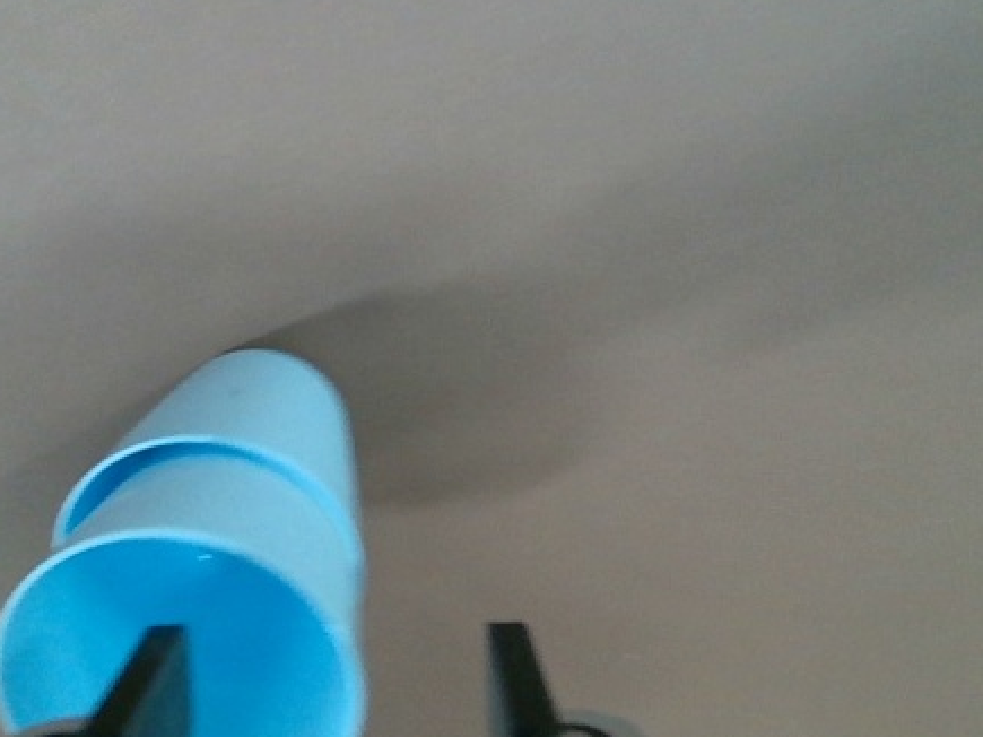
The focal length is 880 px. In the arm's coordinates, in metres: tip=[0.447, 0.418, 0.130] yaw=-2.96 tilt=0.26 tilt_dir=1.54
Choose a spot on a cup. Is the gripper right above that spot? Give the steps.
Cup: pixel (213, 523)
Going straight down, the gripper lands at: (342, 636)
Offset right in the image: about -0.026 m
Offset up in the image: about 0.020 m
Image right, in the arm's axes = (cos(yaw), sin(yaw)) = (cos(-2.96), sin(-2.96)) = (-0.984, -0.181)
Image up, in the arm's axes = (-sin(yaw), cos(yaw)) = (0.181, -0.984)
Move = offset right * image right + offset up * image up = -0.026 * (-0.984, -0.181) + 0.020 * (0.181, -0.984) = (0.029, -0.015) m
Goal = tip + move = (0.447, 0.418) + (0.029, -0.015) = (0.476, 0.403) m
Distance to move = sqrt(0.029^2 + (-0.015)^2) = 0.033 m
Lined up (within 0.02 m)? 0.033 >= 0.02, so no
